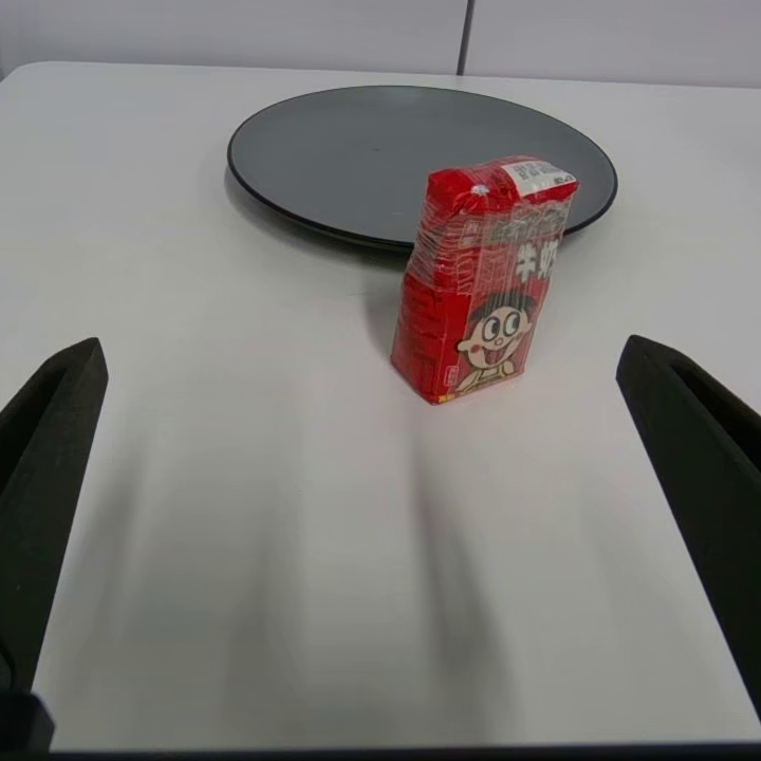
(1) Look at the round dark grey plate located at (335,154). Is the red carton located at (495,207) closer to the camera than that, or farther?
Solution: Closer.
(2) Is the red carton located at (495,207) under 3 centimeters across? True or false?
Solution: False.
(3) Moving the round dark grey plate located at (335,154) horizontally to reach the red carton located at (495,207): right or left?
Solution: Right.
